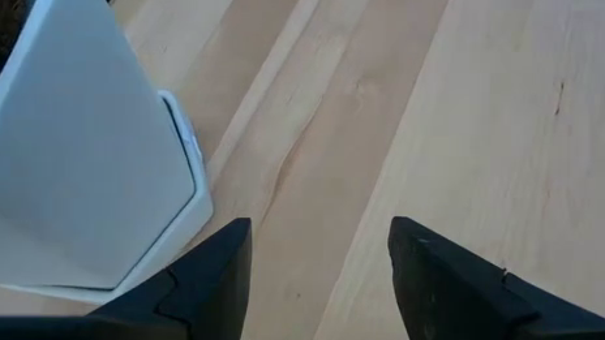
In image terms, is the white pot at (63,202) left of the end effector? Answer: Yep.
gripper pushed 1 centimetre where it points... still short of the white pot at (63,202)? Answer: Yep.
